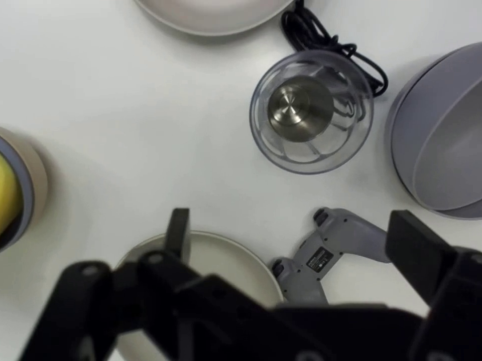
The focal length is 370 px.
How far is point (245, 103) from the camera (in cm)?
42.5
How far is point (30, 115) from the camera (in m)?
0.450
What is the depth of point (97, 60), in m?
0.428
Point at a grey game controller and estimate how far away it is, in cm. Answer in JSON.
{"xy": [346, 234], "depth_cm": 41.9}
